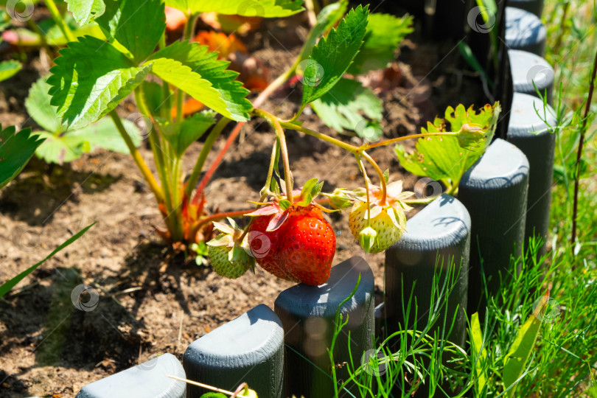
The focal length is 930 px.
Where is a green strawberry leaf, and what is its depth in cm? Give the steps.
Location: (449, 147)
Opposite edges: (410, 172), (500, 107)
Size in the image = sqrt((500 - 410)**2 + (172 - 107)**2) = 111 px
Real size ~ 4.7 cm
Depth = focal length * real size / size in the image = 930 * 4.7 / 111 = 39.4 cm
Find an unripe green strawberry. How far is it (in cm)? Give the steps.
Location: (229, 251)
Opposite edges: (222, 223), (235, 278)
Size in the image = sqrt((235 - 222)**2 + (278 - 223)**2) = 57 px
Real size ~ 2.1 cm
Depth = focal length * real size / size in the image = 930 * 2.1 / 57 = 34.3 cm
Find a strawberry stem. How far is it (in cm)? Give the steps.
Location: (239, 127)
Opposite edges: (194, 200), (297, 62)
Size in the image = sqrt((297 - 194)**2 + (200 - 62)**2) = 172 px
Real size ~ 8.6 cm
Depth = focal length * real size / size in the image = 930 * 8.6 / 172 = 46.5 cm
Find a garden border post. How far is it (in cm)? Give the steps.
Location: (494, 217)
Opposite edges: (482, 314), (503, 140)
Size in the image = sqrt((503 - 482)**2 + (314 - 140)**2) = 175 px
Real size ~ 7.5 cm
Depth = focal length * real size / size in the image = 930 * 7.5 / 175 = 39.9 cm
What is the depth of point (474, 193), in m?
0.392
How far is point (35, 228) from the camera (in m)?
0.486
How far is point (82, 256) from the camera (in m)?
0.466
